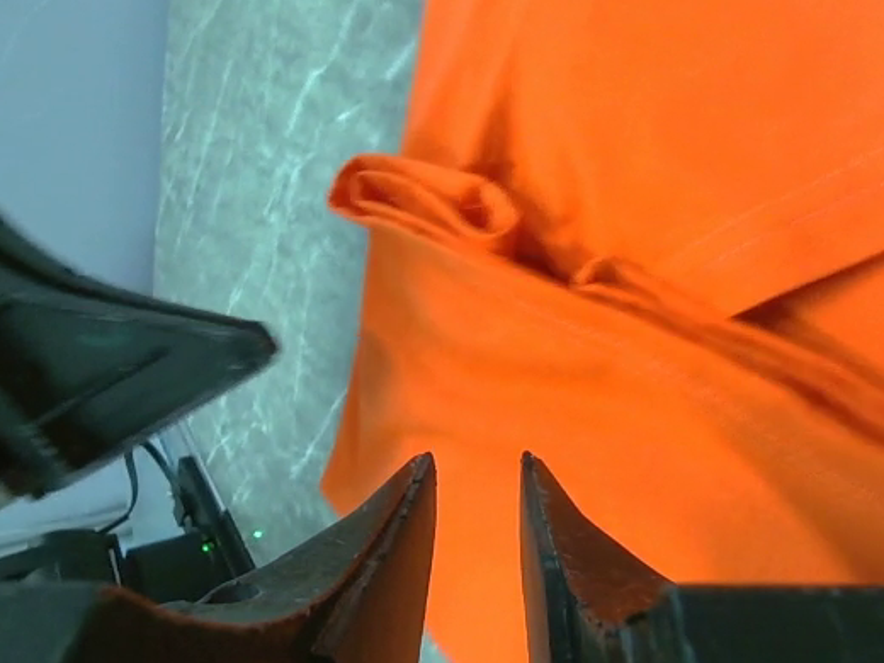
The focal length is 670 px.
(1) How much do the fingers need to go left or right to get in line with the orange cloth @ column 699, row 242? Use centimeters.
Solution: 5.4 centimeters right
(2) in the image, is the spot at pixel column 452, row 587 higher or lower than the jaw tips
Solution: lower
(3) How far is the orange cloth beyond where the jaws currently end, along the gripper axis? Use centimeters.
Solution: 5.2 centimeters
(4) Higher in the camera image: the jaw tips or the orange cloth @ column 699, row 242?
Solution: the orange cloth @ column 699, row 242
